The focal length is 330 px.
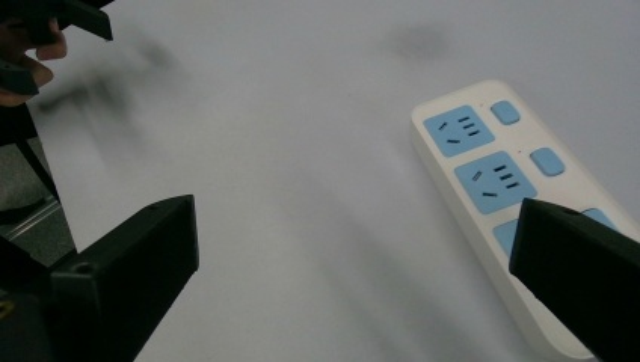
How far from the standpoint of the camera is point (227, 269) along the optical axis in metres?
0.23

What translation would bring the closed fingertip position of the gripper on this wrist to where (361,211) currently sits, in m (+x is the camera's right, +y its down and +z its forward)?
(0.020, 0.015, 0.116)

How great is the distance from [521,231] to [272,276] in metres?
0.17

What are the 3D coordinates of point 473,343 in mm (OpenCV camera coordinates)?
(83, 88, 176)

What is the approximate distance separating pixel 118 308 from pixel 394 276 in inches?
6.60

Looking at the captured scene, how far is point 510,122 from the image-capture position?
0.675 ft

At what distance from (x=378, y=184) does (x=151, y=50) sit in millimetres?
331

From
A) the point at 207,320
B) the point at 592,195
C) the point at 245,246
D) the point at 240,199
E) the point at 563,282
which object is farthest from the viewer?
the point at 240,199

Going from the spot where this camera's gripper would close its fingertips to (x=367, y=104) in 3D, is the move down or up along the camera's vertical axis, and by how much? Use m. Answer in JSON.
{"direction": "up", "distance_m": 0.070}

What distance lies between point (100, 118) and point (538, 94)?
41.1 cm

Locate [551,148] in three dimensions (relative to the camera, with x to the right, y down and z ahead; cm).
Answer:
(13.7, -1.9, 19.2)

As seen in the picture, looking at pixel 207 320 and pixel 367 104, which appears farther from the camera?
pixel 367 104

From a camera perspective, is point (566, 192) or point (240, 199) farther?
point (240, 199)

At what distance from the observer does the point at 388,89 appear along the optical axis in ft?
0.92

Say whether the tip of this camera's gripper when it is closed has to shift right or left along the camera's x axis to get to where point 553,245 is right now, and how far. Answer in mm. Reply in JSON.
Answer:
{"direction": "right", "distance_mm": 47}

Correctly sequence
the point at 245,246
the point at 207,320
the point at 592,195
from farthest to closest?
1. the point at 245,246
2. the point at 207,320
3. the point at 592,195

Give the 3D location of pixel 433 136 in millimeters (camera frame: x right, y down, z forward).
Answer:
(75, -29, 213)

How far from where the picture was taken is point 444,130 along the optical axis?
0.21 metres

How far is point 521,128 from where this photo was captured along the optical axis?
0.20m

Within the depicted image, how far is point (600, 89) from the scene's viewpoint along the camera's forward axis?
0.774 ft

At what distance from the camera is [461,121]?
215mm

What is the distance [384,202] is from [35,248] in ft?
4.48

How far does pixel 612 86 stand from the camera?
0.23 metres

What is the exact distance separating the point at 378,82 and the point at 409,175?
0.10 metres

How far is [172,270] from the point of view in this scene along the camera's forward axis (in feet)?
0.26

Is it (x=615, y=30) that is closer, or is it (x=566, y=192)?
(x=566, y=192)

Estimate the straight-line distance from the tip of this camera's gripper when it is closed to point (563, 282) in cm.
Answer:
6.3
